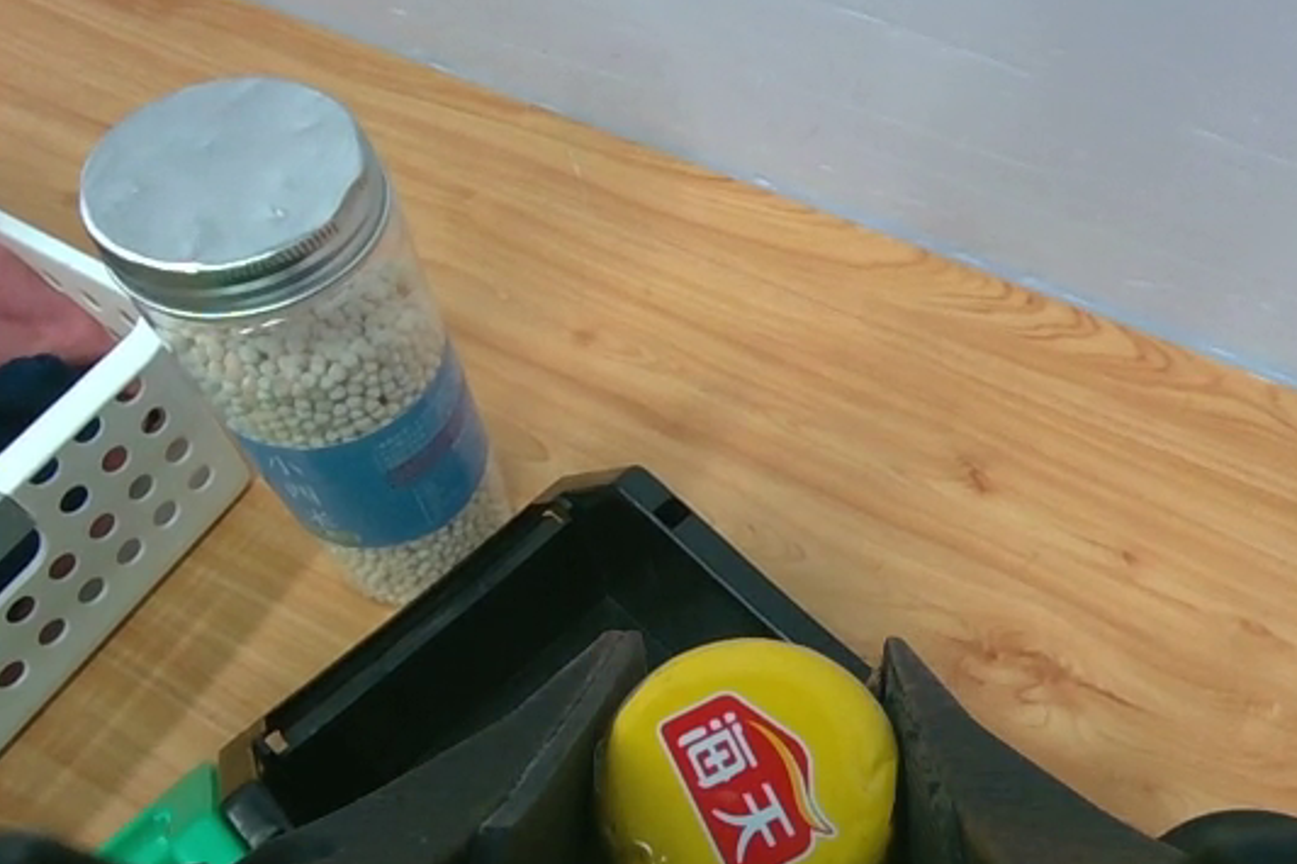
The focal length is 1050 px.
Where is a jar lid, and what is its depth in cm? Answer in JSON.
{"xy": [234, 188], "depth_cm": 20.9}
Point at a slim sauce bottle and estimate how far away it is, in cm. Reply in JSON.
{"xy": [750, 750], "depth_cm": 10.7}
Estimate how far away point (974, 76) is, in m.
0.342
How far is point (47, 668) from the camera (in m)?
0.297
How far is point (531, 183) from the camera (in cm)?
42.0
